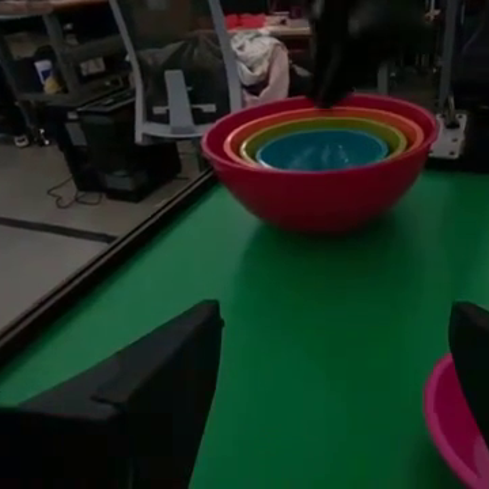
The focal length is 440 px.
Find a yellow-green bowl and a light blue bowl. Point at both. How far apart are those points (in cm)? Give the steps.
Yellow-green bowl: pixel (371, 127), depth ~ 55.0 cm
Light blue bowl: pixel (319, 150), depth ~ 57.2 cm
Difference in the image plane ~ 6.8 cm
Depth difference = 57.2 - 55.0 = 2.2 cm
Distance = sqrt(difference in the image plane**2 + depth difference**2) = sqrt(6.8**2 + 2.2**2) = 7.1 cm
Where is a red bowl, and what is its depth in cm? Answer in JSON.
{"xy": [304, 201], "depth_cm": 42.1}
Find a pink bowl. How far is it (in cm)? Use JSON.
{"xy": [448, 416], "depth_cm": 26.3}
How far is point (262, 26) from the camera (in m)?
2.557
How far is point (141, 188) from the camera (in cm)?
256.2
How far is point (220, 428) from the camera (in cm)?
31.0
